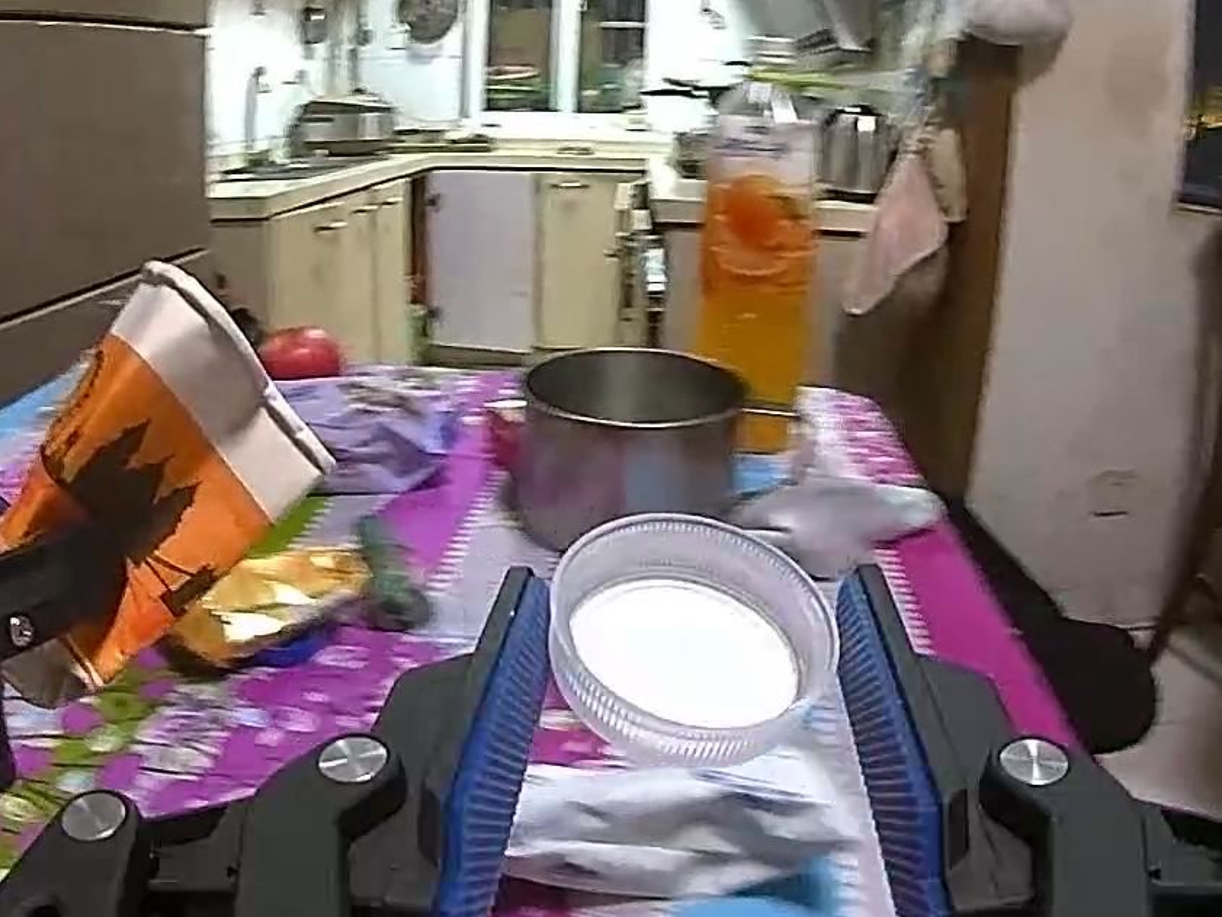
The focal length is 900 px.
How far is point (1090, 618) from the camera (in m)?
1.68
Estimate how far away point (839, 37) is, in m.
2.24
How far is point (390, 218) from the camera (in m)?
2.55
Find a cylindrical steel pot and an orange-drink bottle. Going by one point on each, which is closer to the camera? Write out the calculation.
Cylindrical steel pot: pixel (626, 429), depth ≈ 46.5 cm
Orange-drink bottle: pixel (756, 253), depth ≈ 61.0 cm
Compare the depths: 46.5 < 61.0
Closer: cylindrical steel pot
